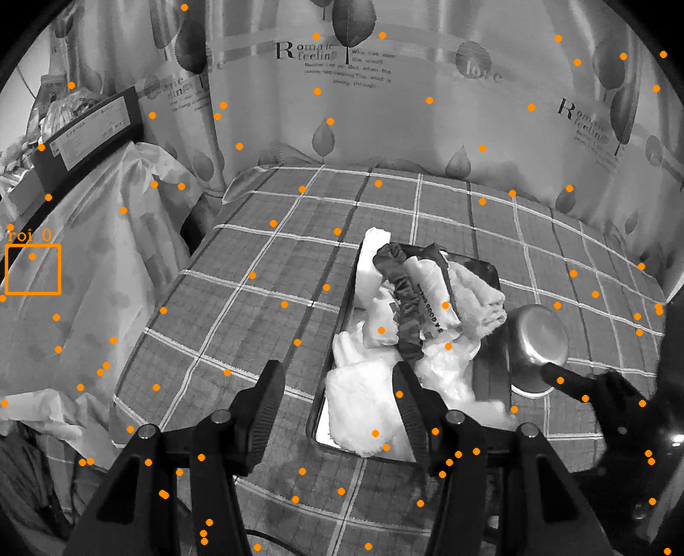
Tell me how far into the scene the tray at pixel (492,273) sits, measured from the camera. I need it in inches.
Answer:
Estimated at 11.0 in.
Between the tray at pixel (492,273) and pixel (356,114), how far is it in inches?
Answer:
~15.2 in
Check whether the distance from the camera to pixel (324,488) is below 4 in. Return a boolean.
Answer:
false
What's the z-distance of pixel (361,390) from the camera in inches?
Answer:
Around 7.1 in.
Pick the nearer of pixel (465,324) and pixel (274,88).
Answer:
Pixel (465,324), it seems.
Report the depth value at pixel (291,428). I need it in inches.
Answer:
Maybe 8.9 in.
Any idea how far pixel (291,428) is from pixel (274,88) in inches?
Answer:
Approximately 23.2 in.
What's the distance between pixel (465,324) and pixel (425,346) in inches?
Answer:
It comes to 1.7 in.
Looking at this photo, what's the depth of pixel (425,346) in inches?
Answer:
About 9.1 in from the camera.
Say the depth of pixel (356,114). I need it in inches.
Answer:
Approximately 16.6 in.
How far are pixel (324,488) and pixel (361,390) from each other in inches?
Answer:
Roughly 4.4 in in a straight line.
